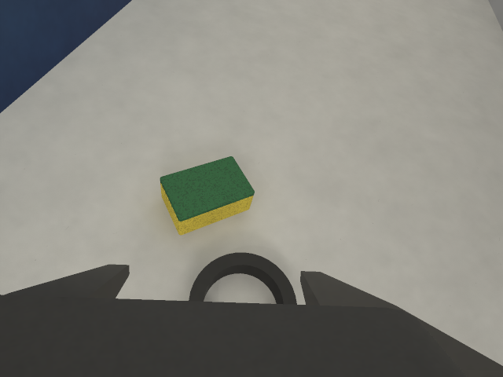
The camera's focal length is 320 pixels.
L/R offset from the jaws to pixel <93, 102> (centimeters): left: 20.3
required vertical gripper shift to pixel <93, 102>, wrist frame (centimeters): up: 8.2
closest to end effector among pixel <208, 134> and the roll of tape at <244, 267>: roll of tape
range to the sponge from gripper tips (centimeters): 23.2
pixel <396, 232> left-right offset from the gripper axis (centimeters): right: 20.1
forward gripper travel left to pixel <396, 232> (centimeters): 27.7
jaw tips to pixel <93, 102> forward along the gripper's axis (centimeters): 35.5
